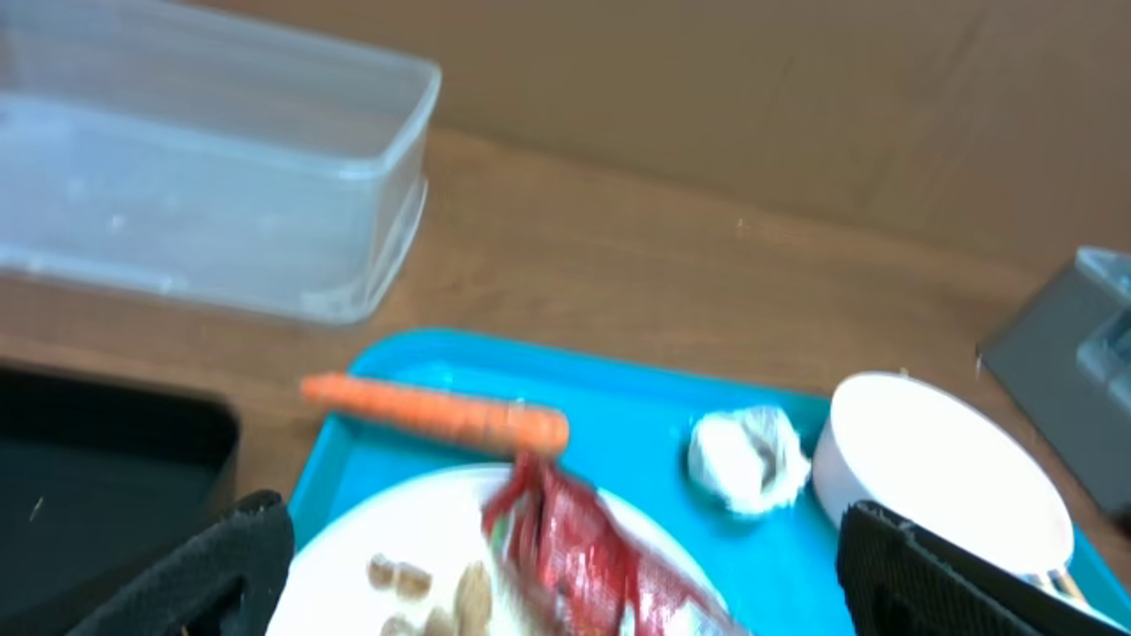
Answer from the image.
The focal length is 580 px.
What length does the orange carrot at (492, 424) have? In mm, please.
approx. 125 mm
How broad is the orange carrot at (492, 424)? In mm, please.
approx. 20 mm
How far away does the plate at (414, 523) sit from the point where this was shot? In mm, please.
approx. 242 mm
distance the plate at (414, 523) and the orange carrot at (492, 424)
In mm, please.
approx. 55 mm
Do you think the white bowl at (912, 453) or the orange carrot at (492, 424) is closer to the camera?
the orange carrot
